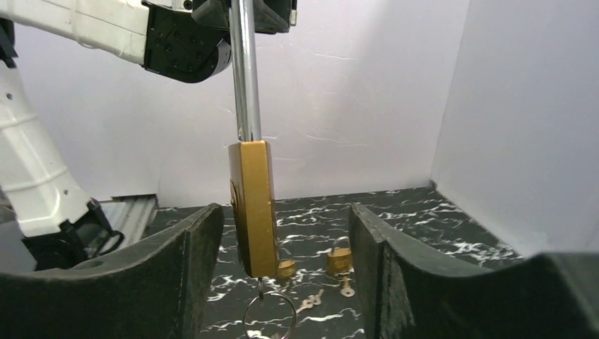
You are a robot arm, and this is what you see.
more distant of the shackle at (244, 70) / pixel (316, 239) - Pixel (316, 239)
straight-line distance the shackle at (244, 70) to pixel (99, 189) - 735 millimetres
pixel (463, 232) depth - 645 millimetres
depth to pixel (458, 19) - 704 millimetres
